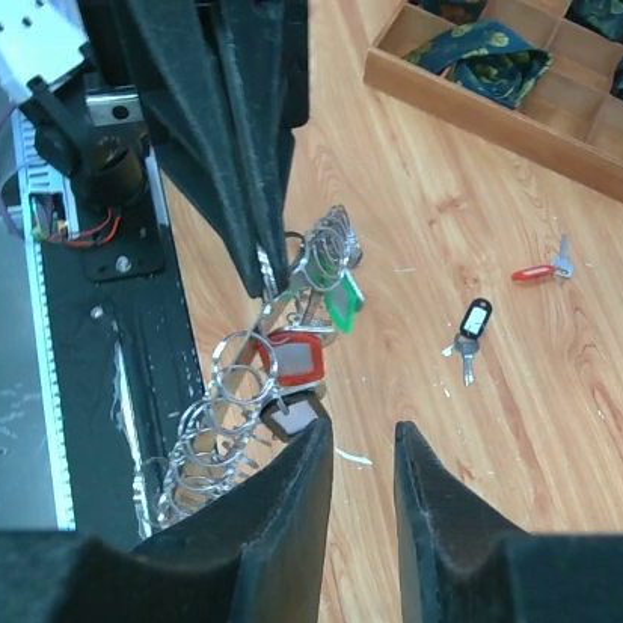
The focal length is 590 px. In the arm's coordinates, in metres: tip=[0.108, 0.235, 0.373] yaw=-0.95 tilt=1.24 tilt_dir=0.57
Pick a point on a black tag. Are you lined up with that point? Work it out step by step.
Black tag: pixel (471, 323)
Spot straight below the gripper: (309, 540)
Gap right in the picture ≈ 0.146 m
Gap up in the picture ≈ 0.206 m
Picture right, in the arm's axes = (cos(yaw), sin(yaw)) = (cos(-0.95), sin(-0.95)) = (0.582, -0.813)
Picture up, in the arm's axes = (-sin(yaw), cos(yaw)) = (0.813, 0.582)
Move = gap right * picture right + gap up * picture up = 0.146 * (0.582, -0.813) + 0.206 * (0.813, 0.582) = (0.252, 0.001) m
Target = tip + move = (0.108, 0.235) + (0.252, 0.001) = (0.360, 0.236) m
Length of the move = sqrt(0.252^2 + 0.001^2) = 0.252 m
Lined up (within 0.02 m)? 0.252 >= 0.02, so no
